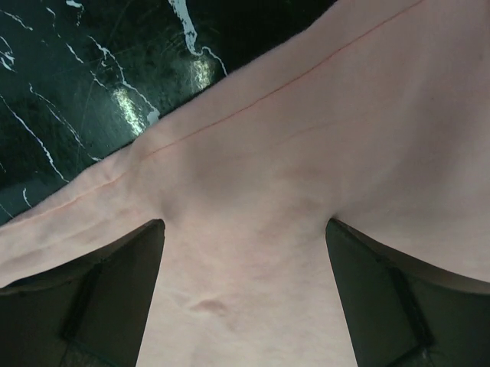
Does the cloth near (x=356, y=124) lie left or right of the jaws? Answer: Right.
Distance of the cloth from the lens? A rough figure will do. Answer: 12 cm.
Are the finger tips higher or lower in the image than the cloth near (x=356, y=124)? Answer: Lower.
